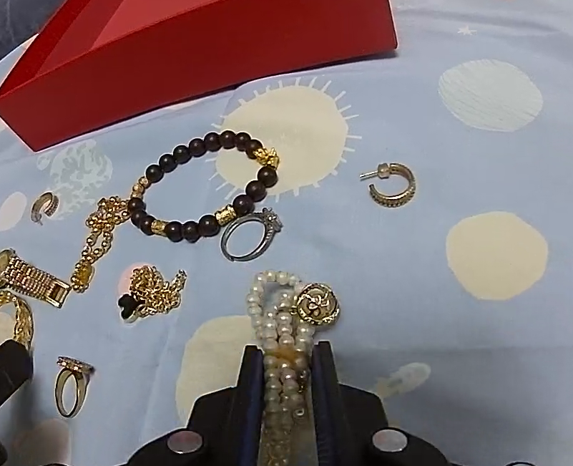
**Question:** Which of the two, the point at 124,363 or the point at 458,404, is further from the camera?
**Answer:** It would be the point at 124,363.

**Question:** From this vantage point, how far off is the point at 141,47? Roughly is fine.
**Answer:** It's 0.20m away.

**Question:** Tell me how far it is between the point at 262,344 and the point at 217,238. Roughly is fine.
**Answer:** Straight line: 0.06m.

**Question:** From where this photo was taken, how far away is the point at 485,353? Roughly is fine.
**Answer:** 0.12m, roughly.

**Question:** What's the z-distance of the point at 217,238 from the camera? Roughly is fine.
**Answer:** About 0.17m from the camera.

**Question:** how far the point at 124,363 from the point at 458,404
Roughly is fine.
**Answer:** Roughly 0.12m.

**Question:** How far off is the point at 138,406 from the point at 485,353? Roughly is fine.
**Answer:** ~0.12m

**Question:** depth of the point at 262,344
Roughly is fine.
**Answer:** Close to 0.13m.

